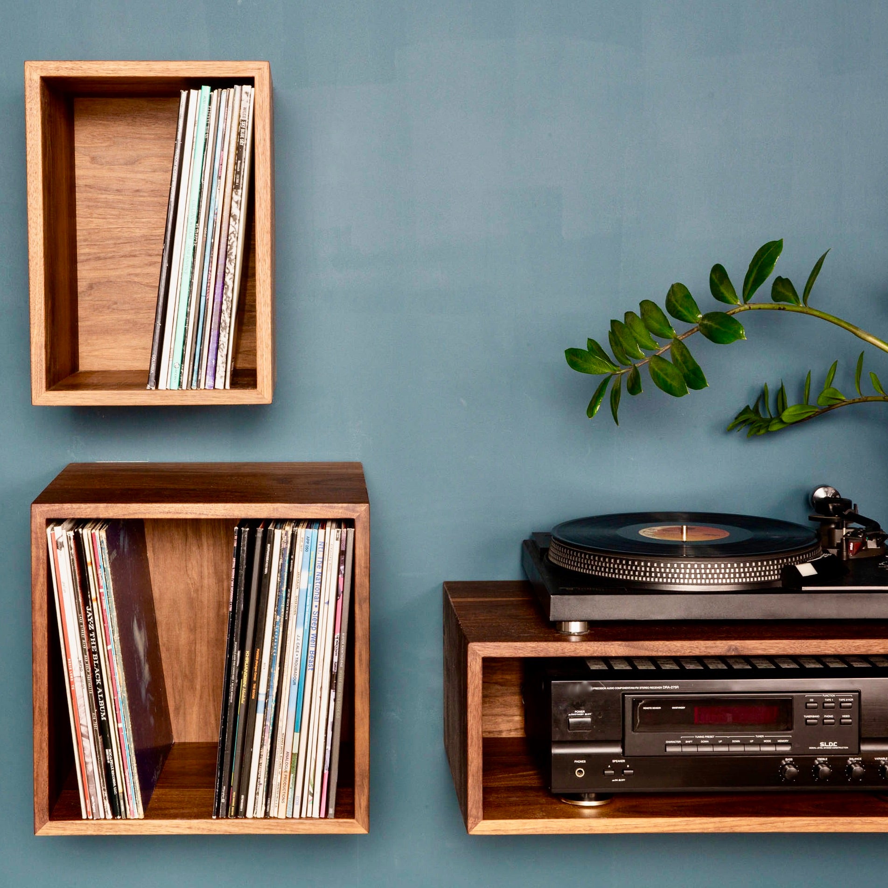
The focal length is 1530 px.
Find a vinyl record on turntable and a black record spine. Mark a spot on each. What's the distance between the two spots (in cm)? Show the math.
Vinyl record on turntable: at (681, 549), depth ~ 160.1 cm
Black record spine: at (168, 241), depth ~ 166.0 cm
Difference in the image plane ~ 64.1 cm
Depth difference = 166.0 - 160.1 = 5.9 cm
Straight-line distance = sqrt(difference in the image plane**2 + depth difference**2) = sqrt(64.1**2 + 5.9**2) = 64.4 cm
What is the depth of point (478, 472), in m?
1.860
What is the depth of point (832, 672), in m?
1.616
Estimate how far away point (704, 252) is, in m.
1.844
